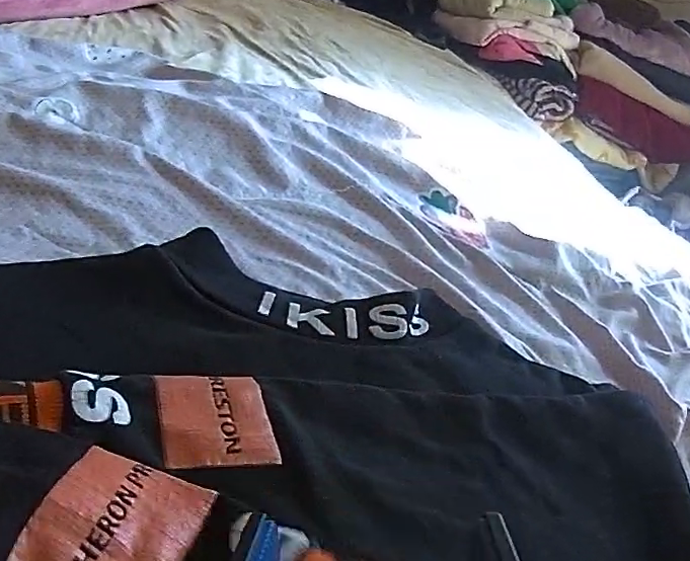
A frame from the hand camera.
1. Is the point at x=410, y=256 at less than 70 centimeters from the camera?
yes
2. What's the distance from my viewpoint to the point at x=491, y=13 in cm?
163.6 centimeters
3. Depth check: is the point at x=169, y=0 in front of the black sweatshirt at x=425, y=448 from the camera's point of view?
no
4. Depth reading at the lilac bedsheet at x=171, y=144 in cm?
39.9 centimeters
